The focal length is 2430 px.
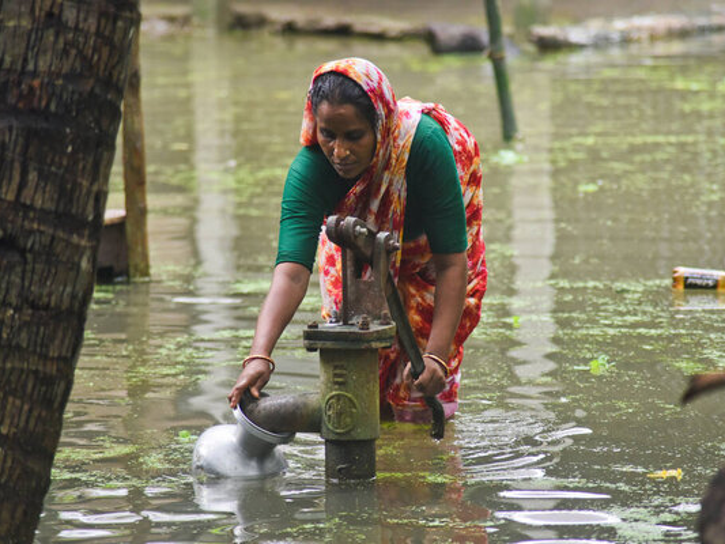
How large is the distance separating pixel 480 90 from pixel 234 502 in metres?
18.5

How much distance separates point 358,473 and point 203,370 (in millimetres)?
2474

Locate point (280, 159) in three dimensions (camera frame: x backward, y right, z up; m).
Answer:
(-18.93, -0.63, 0.87)

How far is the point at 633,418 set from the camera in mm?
8584

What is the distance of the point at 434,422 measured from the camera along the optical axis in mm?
7673

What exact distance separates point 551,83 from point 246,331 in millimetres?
15681

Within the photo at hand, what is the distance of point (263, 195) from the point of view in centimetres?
1653

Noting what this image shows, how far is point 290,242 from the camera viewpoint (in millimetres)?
7483

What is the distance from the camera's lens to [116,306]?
11.7m

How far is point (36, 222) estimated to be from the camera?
4621 millimetres

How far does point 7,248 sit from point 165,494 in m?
2.83

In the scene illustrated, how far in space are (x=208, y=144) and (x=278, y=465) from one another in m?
12.9

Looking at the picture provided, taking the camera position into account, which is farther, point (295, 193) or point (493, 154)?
point (493, 154)

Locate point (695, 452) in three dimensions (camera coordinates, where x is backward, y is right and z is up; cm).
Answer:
(-790, 108, -58)

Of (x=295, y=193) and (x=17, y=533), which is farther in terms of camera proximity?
(x=295, y=193)

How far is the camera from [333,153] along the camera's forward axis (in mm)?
7133

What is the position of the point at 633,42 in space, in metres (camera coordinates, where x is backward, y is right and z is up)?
(-33.04, 3.67, 3.11)

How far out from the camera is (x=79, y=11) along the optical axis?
4.56 meters

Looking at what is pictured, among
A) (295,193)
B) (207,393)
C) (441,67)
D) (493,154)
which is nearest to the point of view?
(295,193)

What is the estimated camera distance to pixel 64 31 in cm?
456

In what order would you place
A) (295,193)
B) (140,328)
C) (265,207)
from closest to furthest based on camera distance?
1. (295,193)
2. (140,328)
3. (265,207)

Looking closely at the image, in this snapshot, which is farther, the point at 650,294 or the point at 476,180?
the point at 650,294

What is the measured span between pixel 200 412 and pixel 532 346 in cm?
195
